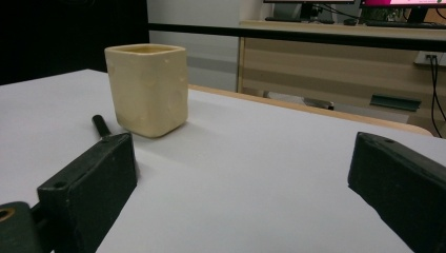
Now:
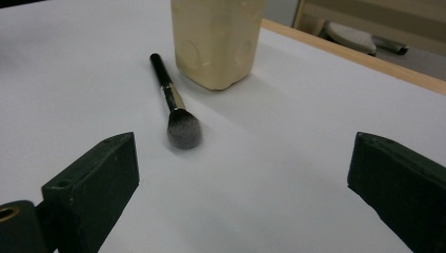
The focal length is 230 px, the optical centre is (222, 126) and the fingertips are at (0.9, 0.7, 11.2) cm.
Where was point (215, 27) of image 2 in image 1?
[144, 81]
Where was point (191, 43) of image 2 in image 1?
[127, 97]
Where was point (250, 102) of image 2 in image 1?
[188, 143]
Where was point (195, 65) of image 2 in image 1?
[133, 117]
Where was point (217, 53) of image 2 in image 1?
[149, 101]
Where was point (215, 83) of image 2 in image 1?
[152, 131]
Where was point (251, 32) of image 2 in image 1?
[179, 83]
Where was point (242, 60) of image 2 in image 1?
[175, 108]
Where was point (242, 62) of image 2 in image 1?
[175, 110]
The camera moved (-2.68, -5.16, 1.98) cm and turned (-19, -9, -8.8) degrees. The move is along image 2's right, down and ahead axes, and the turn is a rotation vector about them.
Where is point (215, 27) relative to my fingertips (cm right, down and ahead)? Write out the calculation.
Same point in image 1: (144, 81)
Lens distortion: small
With the camera's turn undone = (144, 81) rotated by (19, 9, 8.8) degrees = (190, -14)
Parallax in y = -14 - 27 = -41 px
Pixels from centre = -14 - 126 = -140 px
Depth = (focal length * move down - pixels from centre * move ahead) / parallax = (230 * (-5.16) - (-140) * 1.98) / (-41) = (-1186.8 - (-277.2)) / (-41) = -909.6 / (-41) = 22.2 cm
Right of the camera = (x - centre x) * depth / focal length = (215 - 222) * 22.2 / 230 = -0.7 cm
Down from the camera = (y - centre y) * depth / focal length = (27 - 126) * 22.2 / 230 = -9.6 cm
Offset = (right, down, depth) - fingertips = (-0.7, -9.6, 22.2) - (0.9, 0.7, 11.2) = (-1.6, -10.3, 11.0) cm
Would closing now pinch that exact spot? no
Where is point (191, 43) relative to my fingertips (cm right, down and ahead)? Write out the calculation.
Same point in image 1: (127, 97)
Lens distortion: small
With the camera's turn undone = (127, 97) rotated by (19, 9, 8.8) degrees = (171, 4)
Parallax in y = 4 - 43 = -39 px
Pixels from centre = 4 - 126 = -122 px
Depth = (focal length * move down - pixels from centre * move ahead) / parallax = (230 * (-5.16) - (-122) * 1.98) / (-39) = (-1186.8 - (-241.56)) / (-39) = -945.24 / (-39) = 24.2 cm
Right of the camera = (x - centre x) * depth / focal length = (191 - 222) * 24.2 / 230 = -3.3 cm
Down from the camera = (y - centre y) * depth / focal length = (43 - 126) * 24.2 / 230 = -8.7 cm
Offset = (right, down, depth) - fingertips = (-3.3, -8.7, 24.2) - (0.9, 0.7, 11.2) = (-4.2, -9.4, 13.0) cm
Would closing now pinch that exact spot? no
